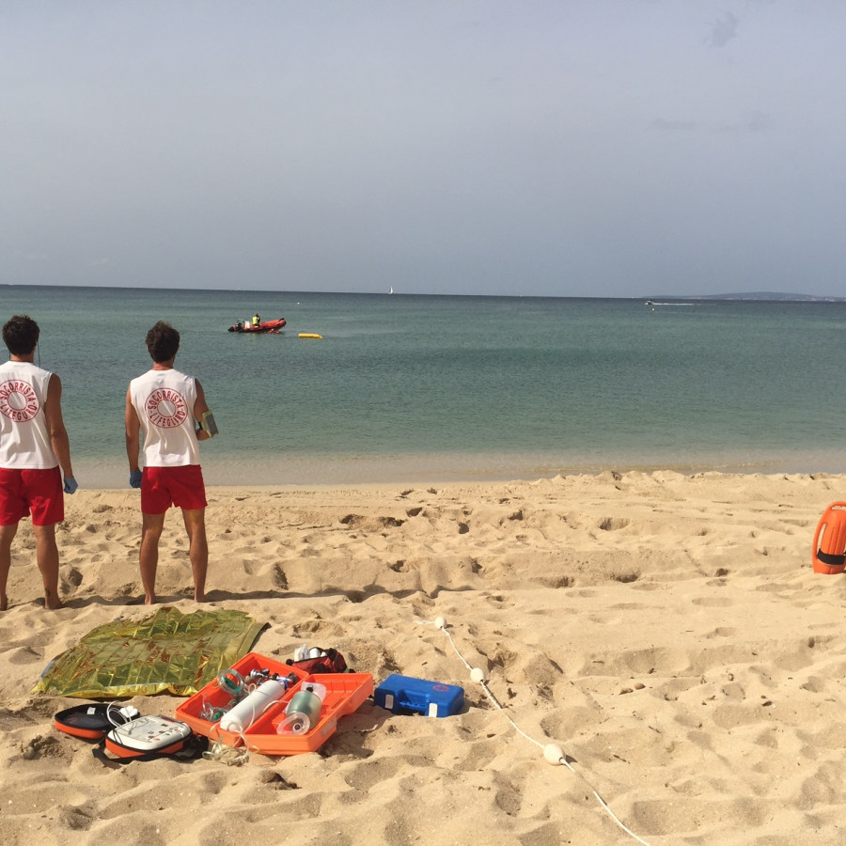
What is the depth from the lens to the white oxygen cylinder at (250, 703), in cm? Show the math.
Edge pixels: (224, 730), (286, 678)
Actual span across the line of sight ≈ 34.6 cm
Apparent span = √((286 − 224)² + (730 − 678)²) = 81 px
Focal length ≈ 790 px
Depth = focal length × actual span / apparent span = 790 × 34.6 / 81 = 337.5 cm
